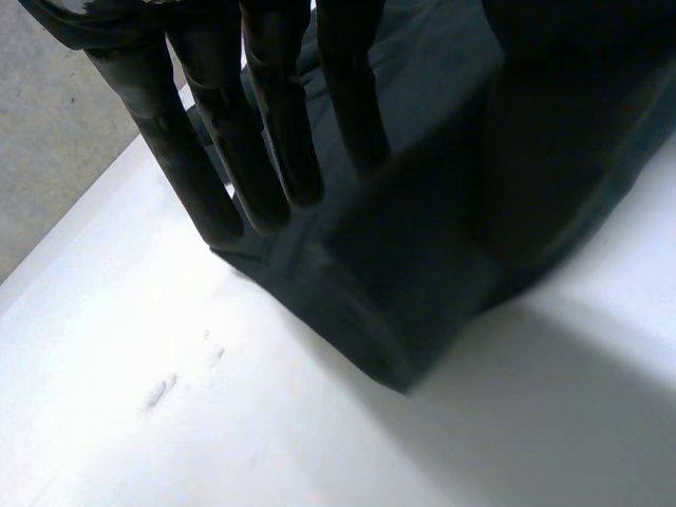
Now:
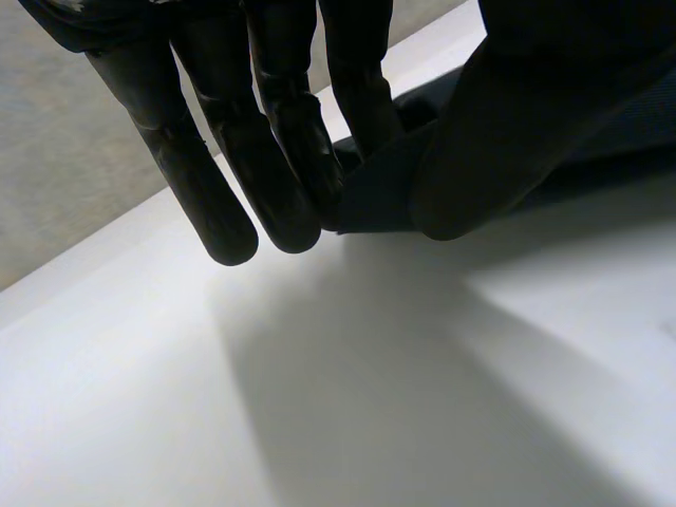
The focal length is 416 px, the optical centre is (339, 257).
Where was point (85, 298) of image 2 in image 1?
[73, 255]
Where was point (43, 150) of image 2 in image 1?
[5, 164]
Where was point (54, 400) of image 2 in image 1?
[76, 301]
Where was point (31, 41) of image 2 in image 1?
out of view
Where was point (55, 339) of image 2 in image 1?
[64, 280]
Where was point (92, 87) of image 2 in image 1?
[25, 108]
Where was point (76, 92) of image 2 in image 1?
[14, 115]
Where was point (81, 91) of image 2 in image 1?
[18, 114]
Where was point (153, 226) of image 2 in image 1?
[104, 201]
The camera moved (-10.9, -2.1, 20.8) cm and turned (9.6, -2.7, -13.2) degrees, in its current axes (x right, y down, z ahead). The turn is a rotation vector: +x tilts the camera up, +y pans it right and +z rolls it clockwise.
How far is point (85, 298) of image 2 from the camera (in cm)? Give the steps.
In image 1: (73, 255)
Lens distortion: small
Corrected for the turn = (73, 255) rotated by (-9.6, 2.7, 13.2) degrees = (99, 266)
Shift in y = 266 − 298 = -32 px
Pixels from centre = 266 − 257 = 9 px
Depth = (focal length × move down − pixels from centre × move ahead) / shift = (416 × (-2.1) − 9 × 20.8) / (-32) = (-873.6 − 187.2) / (-32) = -1060.8 / (-32) = 33.1 cm
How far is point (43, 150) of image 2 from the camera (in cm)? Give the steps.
In image 1: (5, 164)
Lens distortion: small
Corrected for the turn = (5, 164) rotated by (-9.6, 2.7, 13.2) degrees = (67, 171)
Shift in x = 67 − 43 = 24 px
Pixels from centre = 67 − 339 = -272 px
Depth = (focal length × move right − pixels from centre × move ahead) / shift = (416 × (-10.9) − (-272) × 20.8) / 24 = (-4534.4 − (-5657.6)) / 24 = 1123.2 / 24 = 46.8 cm
